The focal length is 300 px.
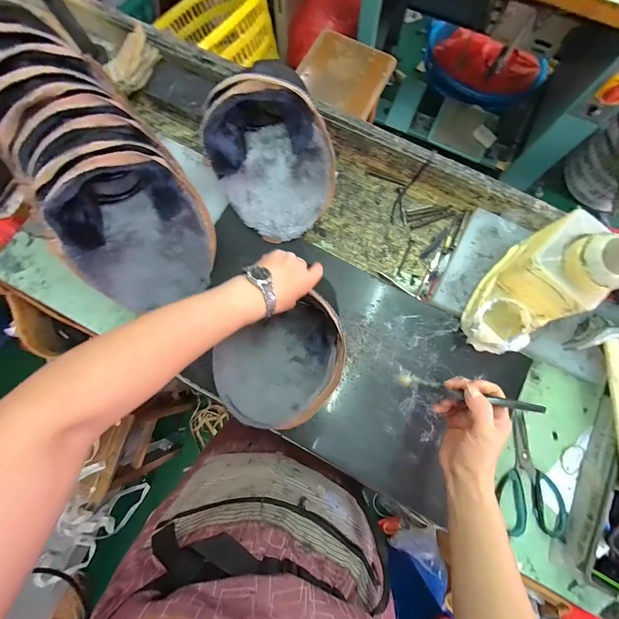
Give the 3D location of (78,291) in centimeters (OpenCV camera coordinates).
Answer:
(-42.8, -3.3, 55.4)

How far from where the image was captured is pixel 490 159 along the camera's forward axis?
4.361 feet

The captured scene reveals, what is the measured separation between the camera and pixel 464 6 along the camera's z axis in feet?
3.983

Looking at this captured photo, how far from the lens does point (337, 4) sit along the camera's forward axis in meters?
1.129

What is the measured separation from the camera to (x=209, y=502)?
0.390 m

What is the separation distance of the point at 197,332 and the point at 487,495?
0.330 meters

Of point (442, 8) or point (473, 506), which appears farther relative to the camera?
point (442, 8)

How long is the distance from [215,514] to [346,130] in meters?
0.636

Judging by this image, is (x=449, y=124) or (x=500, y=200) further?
(x=449, y=124)

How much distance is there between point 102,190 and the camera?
48.4cm

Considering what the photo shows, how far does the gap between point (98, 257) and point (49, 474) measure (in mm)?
349

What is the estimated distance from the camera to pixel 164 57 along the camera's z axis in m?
0.568

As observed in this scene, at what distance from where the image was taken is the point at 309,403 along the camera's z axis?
444 millimetres

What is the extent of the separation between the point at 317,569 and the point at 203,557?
12.2 cm

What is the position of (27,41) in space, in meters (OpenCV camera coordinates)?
(-0.434, -0.412, 0.460)

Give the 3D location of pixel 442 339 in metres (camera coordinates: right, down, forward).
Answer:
(0.225, 0.051, 0.506)

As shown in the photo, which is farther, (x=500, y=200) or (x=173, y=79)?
(x=173, y=79)

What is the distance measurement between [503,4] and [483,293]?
1.185m

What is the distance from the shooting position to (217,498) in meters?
0.395

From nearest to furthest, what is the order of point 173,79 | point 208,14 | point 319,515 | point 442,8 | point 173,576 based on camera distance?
point 173,576, point 319,515, point 173,79, point 208,14, point 442,8

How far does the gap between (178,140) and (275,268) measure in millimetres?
452

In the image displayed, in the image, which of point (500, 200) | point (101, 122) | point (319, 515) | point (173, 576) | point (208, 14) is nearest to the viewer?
point (173, 576)

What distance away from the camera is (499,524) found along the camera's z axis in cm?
29.3
